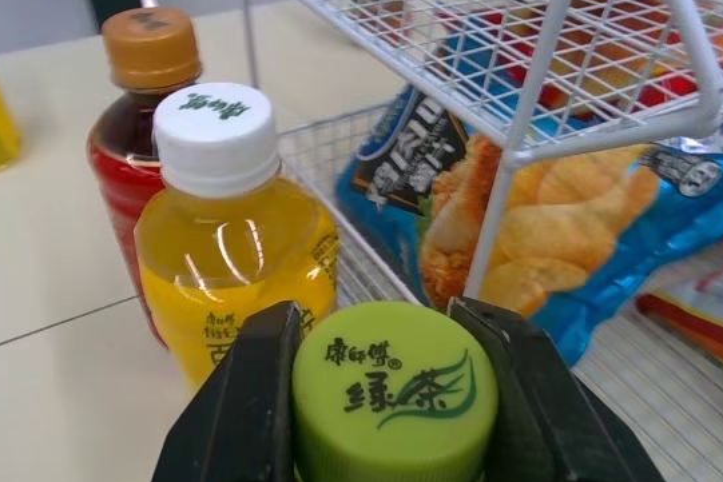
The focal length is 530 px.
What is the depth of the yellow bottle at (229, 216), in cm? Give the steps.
Real span ≈ 4.9 cm
Edge pixels: (139, 262), (295, 184)
Span in the image = √((295 − 139)² + (262 − 184)²) = 174 px
Distance = focal length × real span / span in the image = 530 × 4.9 / 174 = 14.9 cm
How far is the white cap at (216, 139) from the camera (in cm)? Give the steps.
Real span ≈ 2.9 cm
Edge pixels: (157, 148), (276, 132)
Span in the image = √((276 − 157)² + (148 − 132)²) = 120 px
Distance = focal length × real span / span in the image = 530 × 2.9 / 120 = 12.8 cm
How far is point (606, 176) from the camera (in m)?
0.193
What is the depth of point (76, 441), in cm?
22.6
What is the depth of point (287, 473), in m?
0.067
